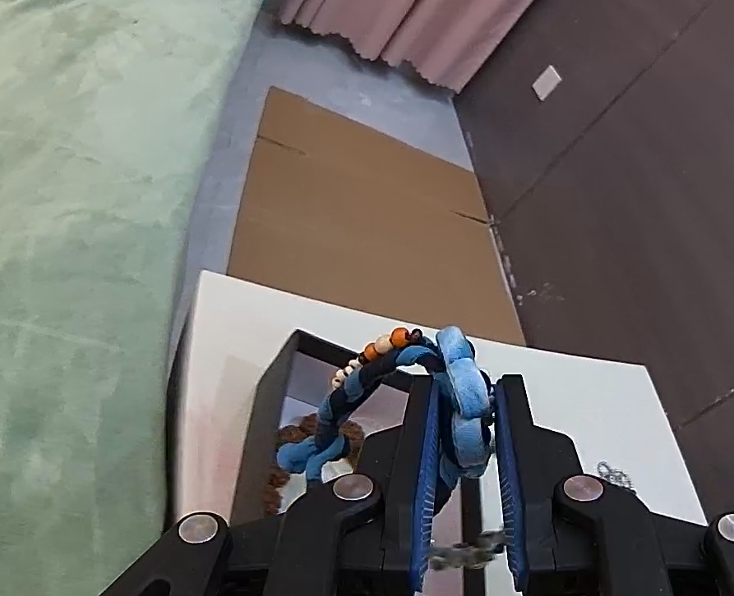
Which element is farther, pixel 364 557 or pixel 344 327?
pixel 344 327

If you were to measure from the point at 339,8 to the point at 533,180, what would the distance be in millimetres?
834

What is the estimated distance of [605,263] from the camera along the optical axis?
3.258 feet

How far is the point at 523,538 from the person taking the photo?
0.239ft

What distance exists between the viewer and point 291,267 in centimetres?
96.8

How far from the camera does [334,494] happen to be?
84 millimetres

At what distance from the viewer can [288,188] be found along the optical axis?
42.85 inches

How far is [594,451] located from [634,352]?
1.971ft

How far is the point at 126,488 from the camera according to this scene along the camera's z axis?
0.211 meters

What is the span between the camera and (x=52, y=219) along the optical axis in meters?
0.261

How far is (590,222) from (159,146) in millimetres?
973

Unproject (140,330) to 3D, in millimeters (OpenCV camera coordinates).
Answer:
(-127, 19, 263)

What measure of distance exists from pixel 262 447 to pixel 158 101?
0.301 metres

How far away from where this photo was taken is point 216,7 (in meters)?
0.508

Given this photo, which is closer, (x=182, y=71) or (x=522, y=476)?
(x=522, y=476)

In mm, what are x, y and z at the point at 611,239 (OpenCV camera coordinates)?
(522, -123, 990)

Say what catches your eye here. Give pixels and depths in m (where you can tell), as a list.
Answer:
- blue braided bracelet [341, 416]
- black box [279, 375]: 0.226 m

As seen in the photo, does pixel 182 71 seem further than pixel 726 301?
No
